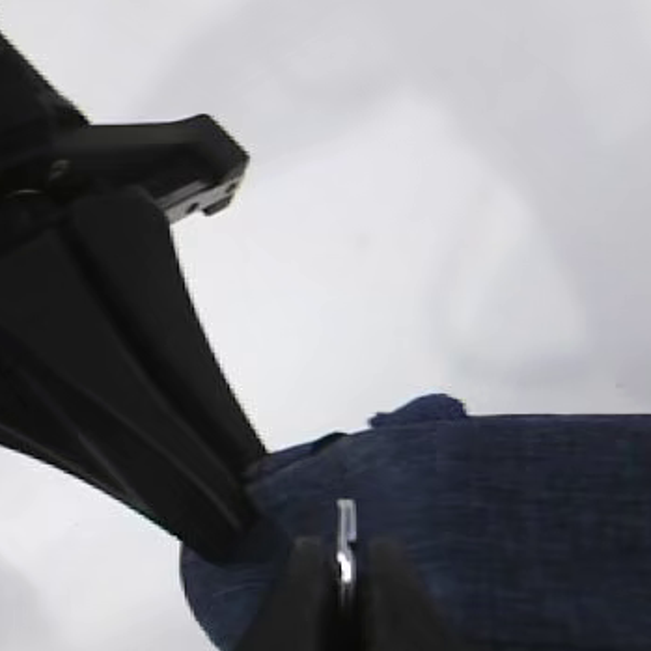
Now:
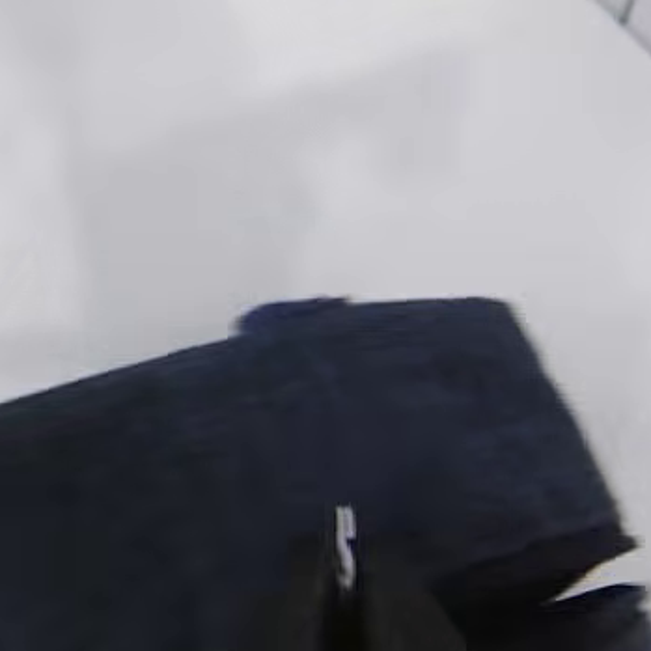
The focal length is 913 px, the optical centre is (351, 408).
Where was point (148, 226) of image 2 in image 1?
[574, 296]
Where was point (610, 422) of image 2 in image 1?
out of view
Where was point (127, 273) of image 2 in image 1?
[555, 337]
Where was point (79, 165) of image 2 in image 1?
[513, 241]
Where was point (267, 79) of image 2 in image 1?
out of view
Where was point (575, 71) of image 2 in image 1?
out of view
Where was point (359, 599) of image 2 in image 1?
on the gripper
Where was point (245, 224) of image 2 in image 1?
out of view
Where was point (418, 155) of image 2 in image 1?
out of view
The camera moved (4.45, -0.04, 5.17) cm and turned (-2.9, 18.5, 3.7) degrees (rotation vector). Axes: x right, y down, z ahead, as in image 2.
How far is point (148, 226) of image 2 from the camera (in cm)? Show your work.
In image 1: (574, 296)
Lens distortion: small
Without the rotation = (574, 296) rotated by (2.9, -18.5, -3.7) degrees = (266, 247)
Shift in x = 266 - 148 = 118 px
Pixels from centre = 266 - 351 = -85 px
Depth = (focal length * move right - pixels from centre * move ahead) / shift = (913 * 4.45 - (-85) * 5.17) / 118 = (4062.85 - (-439.45)) / 118 = 4502.3 / 118 = 38.2 cm
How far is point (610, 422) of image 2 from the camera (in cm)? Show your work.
In image 1: out of view, so can't triangulate
Depth ~ 35.0 cm
